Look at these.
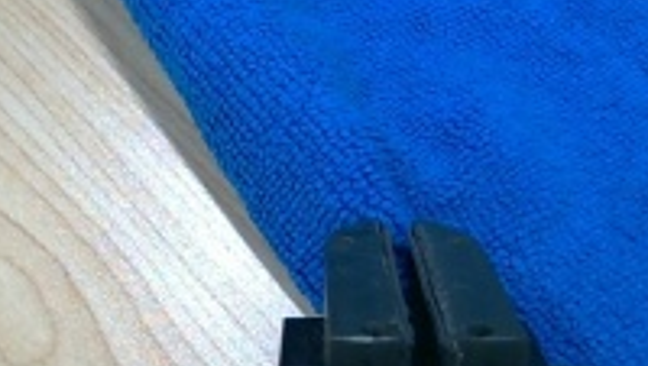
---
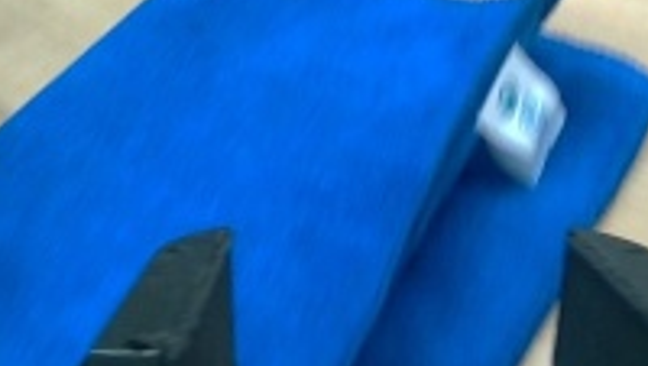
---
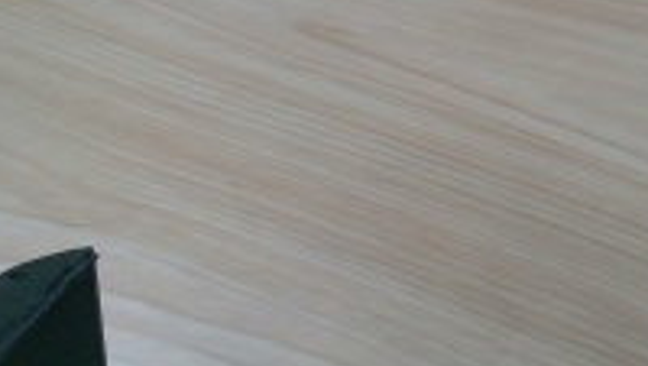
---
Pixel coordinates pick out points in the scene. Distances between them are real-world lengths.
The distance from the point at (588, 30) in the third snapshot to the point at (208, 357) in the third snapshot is 15.0 centimeters.
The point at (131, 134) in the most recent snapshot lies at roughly 19.4 centimeters from the camera.
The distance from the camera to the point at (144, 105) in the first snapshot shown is 14.3 centimeters.
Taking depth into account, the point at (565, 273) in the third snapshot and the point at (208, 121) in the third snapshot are 10.1 centimeters apart.
